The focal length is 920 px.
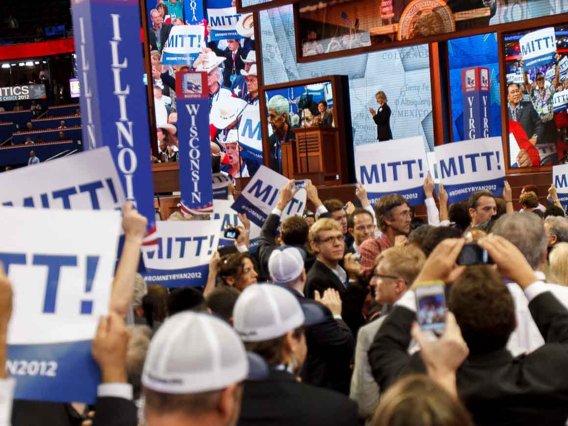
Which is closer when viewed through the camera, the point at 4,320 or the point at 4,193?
the point at 4,320

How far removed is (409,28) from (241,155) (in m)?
6.90

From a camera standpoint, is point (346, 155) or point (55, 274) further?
point (346, 155)

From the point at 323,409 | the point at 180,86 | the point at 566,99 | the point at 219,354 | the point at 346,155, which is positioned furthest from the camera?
the point at 346,155

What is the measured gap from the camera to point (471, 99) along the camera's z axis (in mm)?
13380

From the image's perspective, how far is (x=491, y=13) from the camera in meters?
13.1

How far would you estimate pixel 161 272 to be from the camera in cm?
587

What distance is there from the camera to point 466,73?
1323cm

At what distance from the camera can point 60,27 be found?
3237 centimetres

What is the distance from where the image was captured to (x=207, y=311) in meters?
3.57

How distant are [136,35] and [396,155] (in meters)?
3.74

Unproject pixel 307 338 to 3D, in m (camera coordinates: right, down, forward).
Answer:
(0.09, 0.49, 3.61)

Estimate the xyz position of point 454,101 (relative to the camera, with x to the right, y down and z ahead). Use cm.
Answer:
(303, -198, 1629)

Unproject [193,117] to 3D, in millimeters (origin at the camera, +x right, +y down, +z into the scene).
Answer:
(-684, -723, 7047)

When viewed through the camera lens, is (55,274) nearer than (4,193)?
Yes

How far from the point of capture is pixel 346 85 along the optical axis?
54.0 feet

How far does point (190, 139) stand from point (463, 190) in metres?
2.36

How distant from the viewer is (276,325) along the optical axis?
7.75ft

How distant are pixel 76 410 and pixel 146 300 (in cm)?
113

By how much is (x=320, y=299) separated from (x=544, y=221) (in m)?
2.12

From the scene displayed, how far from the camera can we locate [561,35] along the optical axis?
13351 millimetres

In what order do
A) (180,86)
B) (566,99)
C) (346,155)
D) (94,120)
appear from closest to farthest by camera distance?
(94,120), (180,86), (566,99), (346,155)

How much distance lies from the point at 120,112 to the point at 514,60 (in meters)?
11.0
